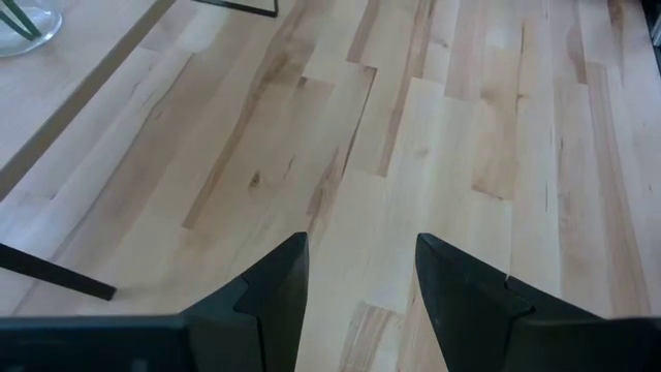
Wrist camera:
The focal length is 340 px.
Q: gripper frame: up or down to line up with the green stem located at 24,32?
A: up
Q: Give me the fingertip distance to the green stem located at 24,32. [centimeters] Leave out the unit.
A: 25.9
